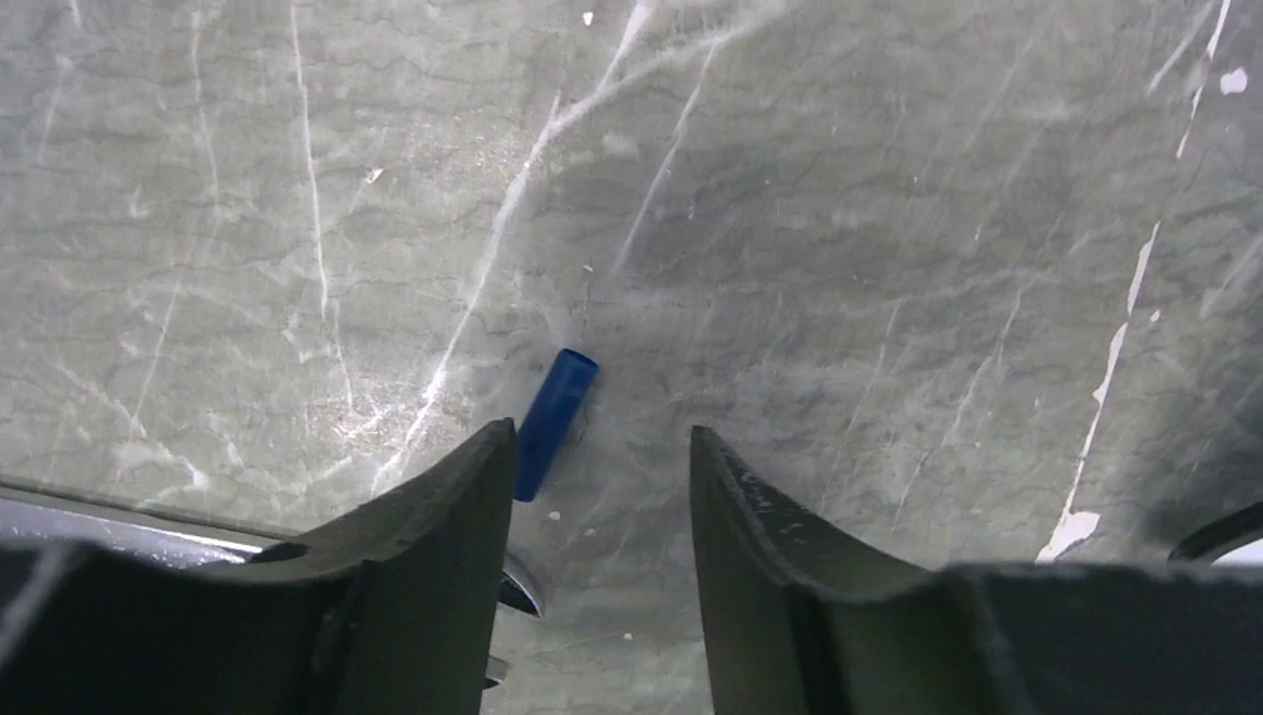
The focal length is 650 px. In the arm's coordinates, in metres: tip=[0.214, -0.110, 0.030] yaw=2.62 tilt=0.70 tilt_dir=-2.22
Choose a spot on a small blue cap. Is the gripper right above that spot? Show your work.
Small blue cap: at (554, 402)
Spot straight below the gripper: (598, 411)
Error right in the image ≈ -0.011 m
Error up in the image ≈ 0.004 m
Image right, in the arm's axes = (cos(yaw), sin(yaw)) = (cos(2.62), sin(2.62)) = (-0.867, 0.498)
Image up, in the arm's axes = (-sin(yaw), cos(yaw)) = (-0.498, -0.867)
Move = error right × image right + error up × image up = -0.011 × (-0.867, 0.498) + 0.004 × (-0.498, -0.867) = (0.008, -0.009) m
Target = tip + move = (0.214, -0.110) + (0.008, -0.009) = (0.222, -0.119) m
Length of the move = √(0.008² + (-0.009)²) = 0.012 m
Lined up (within 0.02 m)? 0.012 < 0.02, so yes
